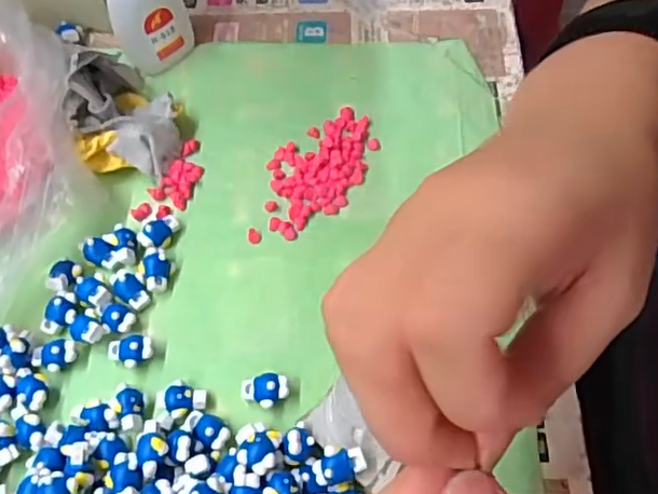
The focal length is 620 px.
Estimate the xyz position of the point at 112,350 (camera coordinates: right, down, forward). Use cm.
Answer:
(-10.3, 4.9, 29.6)

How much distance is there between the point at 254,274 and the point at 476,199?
0.615 ft

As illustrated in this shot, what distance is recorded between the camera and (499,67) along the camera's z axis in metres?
0.375

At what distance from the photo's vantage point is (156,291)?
0.313 metres

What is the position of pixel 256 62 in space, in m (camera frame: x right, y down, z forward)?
(-0.045, -0.115, 0.387)

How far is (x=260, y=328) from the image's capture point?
0.999 ft

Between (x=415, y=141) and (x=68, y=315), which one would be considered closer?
(x=68, y=315)

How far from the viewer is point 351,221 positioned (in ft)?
1.088

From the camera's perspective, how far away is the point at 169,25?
0.369 metres

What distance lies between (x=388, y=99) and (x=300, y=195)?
0.276 ft

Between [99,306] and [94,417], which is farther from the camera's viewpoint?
[99,306]

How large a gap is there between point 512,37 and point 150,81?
0.226m

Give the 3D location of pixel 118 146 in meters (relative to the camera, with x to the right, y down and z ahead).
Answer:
(-0.114, -0.055, 0.338)

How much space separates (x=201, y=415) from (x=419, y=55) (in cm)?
24.5

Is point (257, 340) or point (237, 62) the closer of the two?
point (257, 340)

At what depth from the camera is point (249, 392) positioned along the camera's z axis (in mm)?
284

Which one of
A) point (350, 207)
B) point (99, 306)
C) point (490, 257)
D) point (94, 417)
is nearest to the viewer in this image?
point (490, 257)

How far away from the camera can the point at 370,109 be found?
1.196ft

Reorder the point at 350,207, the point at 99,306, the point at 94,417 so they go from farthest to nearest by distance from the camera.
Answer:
the point at 350,207
the point at 99,306
the point at 94,417

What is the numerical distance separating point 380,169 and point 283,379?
0.130m

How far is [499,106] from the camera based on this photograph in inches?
14.26

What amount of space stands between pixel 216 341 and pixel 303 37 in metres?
0.205

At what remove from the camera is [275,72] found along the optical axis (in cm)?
38.5
